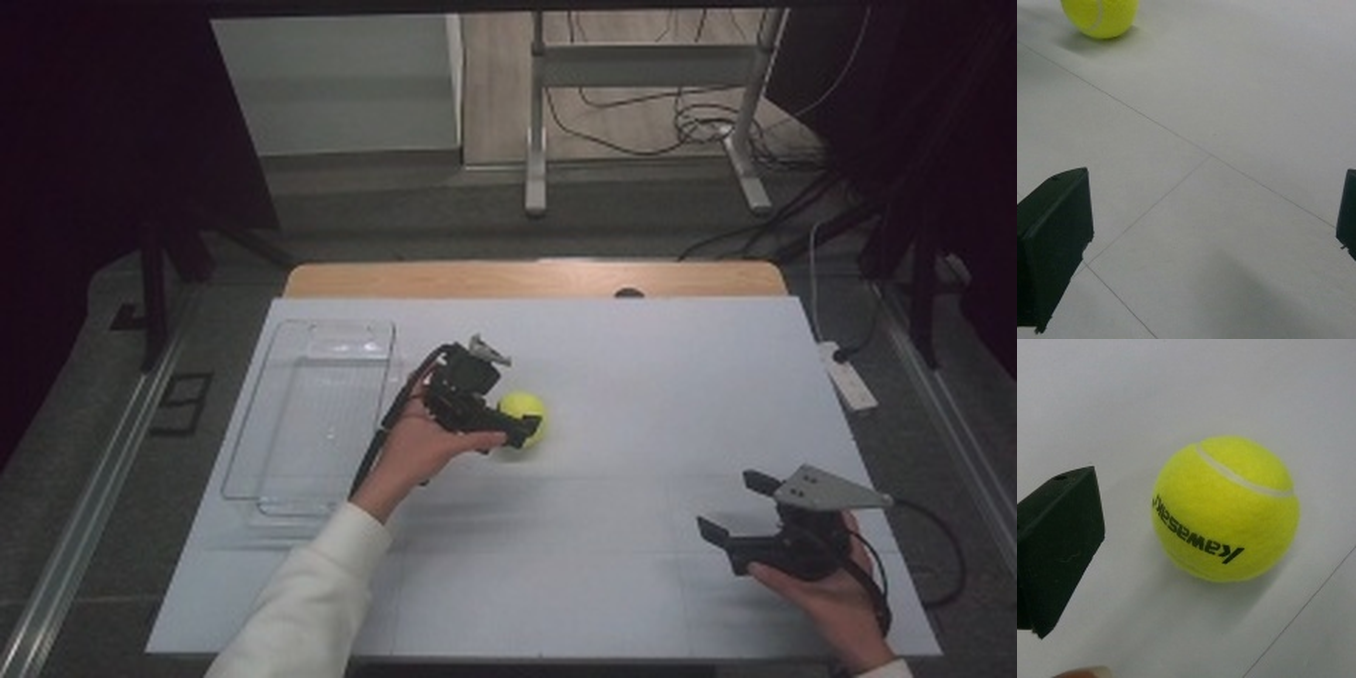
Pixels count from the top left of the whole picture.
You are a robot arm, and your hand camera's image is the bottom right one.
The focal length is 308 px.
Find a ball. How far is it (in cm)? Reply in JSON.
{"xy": [1225, 509], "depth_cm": 11.1}
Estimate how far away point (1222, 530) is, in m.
0.112
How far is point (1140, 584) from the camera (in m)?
0.158
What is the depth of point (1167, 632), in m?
0.152
